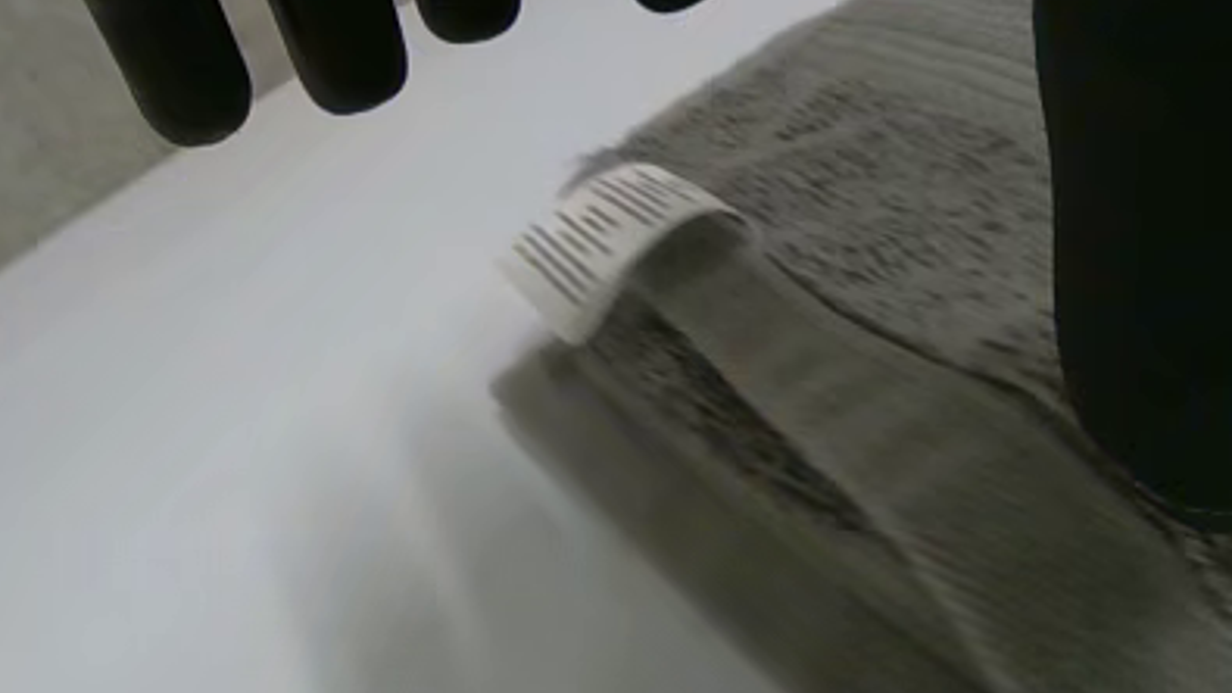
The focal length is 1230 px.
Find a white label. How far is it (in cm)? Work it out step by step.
Position in the image: (612, 235)
Edges: (530, 303), (675, 174)
Span in the image = sqrt((675 - 530)**2 + (303 - 174)**2) = 194 px
Actual span ~ 3.7 cm
Distance = focal length * actual span / span in the image = 1230 * 3.7 / 194 = 23.5 cm
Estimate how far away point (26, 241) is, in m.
0.596
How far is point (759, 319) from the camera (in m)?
0.203
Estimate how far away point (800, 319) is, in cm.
19.9
